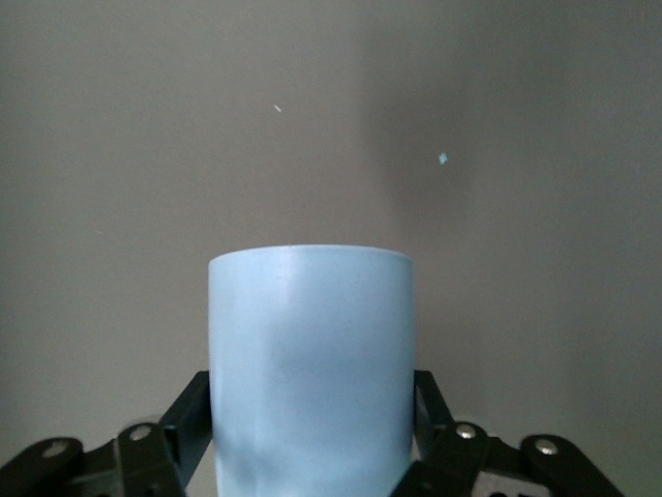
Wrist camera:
Please tell me the depth of the spot at pixel (312,178) as seen from the camera.
[A] 0.353 m
[B] 0.666 m
[C] 0.188 m
-> A
Which of these two is further from the camera: the spot at pixel (76,201), the spot at pixel (568,477)?
[A] the spot at pixel (568,477)
[B] the spot at pixel (76,201)
-> B
Now find how far the spot at pixel (568,477) is from the spot at pixel (48,110).
[A] 0.688 m
[B] 0.449 m
[C] 1.054 m
[D] 1.614 m
-> B
From where this photo was taken, how far away is the spot at pixel (375,93)?
[A] 0.339 m
[B] 0.181 m
-> A
How far does the spot at pixel (7,154) lie from the point of view of this shot?
[A] 0.250 m
[B] 0.367 m
[C] 0.541 m
-> B
